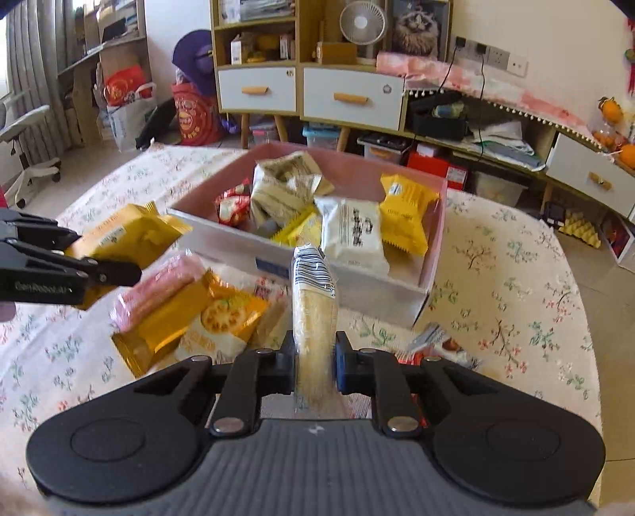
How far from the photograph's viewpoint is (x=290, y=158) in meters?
0.32

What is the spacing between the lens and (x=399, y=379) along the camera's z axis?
7.5 centimetres

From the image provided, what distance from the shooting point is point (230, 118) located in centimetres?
119.8

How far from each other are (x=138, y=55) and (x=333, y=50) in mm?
1417

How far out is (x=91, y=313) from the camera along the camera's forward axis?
23.0cm

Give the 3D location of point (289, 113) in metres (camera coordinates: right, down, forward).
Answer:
(-0.099, -0.609, 1.031)

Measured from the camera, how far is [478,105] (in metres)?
0.78

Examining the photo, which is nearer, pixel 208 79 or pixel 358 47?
pixel 358 47

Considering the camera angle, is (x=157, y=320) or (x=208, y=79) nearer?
(x=157, y=320)

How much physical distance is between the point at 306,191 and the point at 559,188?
1097 millimetres

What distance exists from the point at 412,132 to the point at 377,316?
902 millimetres

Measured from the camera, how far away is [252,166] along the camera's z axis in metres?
0.37

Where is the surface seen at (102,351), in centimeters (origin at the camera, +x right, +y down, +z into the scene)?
(-18.6, 7.1, 20.1)

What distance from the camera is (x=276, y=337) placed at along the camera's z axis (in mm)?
219

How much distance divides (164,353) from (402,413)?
0.20 metres

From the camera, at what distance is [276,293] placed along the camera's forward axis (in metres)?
0.23

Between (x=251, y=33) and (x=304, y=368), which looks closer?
(x=304, y=368)

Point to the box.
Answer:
[431,254]
